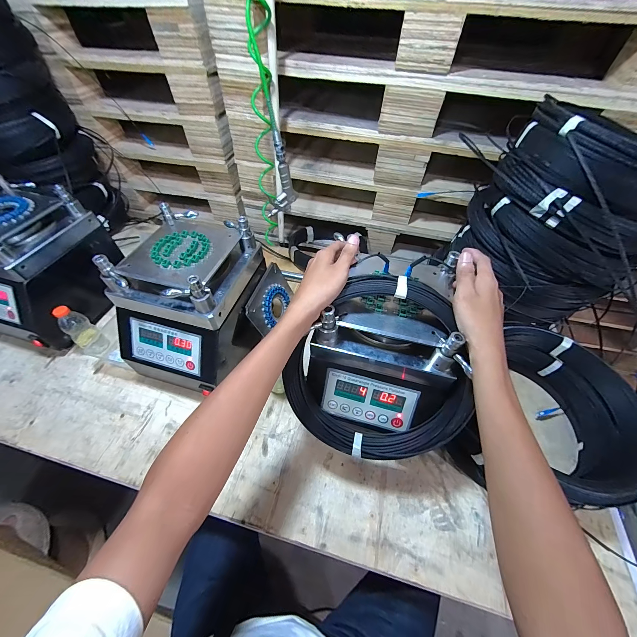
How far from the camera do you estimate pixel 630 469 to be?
0.426 m

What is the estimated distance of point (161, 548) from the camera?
239 mm

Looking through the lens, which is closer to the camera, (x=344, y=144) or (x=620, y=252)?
(x=620, y=252)

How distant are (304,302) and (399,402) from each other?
235 mm

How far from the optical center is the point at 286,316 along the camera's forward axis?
1.120 ft

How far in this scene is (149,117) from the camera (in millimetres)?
833

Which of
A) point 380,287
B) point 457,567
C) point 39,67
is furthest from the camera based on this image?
point 39,67

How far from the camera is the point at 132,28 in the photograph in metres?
1.396

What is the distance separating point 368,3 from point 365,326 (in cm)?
66.7

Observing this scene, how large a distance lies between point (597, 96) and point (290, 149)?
2.552 ft

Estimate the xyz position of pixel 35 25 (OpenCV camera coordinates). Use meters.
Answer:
(-0.753, -0.780, 0.711)

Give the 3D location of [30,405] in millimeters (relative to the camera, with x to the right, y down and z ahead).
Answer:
(-644, 194, 597)

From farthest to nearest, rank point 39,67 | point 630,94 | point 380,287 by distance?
point 39,67
point 630,94
point 380,287

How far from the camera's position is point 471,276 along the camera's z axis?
355mm

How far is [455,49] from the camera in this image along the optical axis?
55.5cm

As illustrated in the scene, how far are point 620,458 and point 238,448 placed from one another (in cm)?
63.8

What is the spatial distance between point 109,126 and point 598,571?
4.924 ft

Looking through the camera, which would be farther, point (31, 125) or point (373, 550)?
point (31, 125)

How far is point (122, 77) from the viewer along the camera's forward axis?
34.09 inches

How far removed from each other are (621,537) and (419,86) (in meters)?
0.966

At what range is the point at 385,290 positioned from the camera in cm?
37.5

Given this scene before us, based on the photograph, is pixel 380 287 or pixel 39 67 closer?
pixel 380 287

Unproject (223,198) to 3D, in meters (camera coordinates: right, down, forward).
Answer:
(-0.359, -0.451, 1.006)
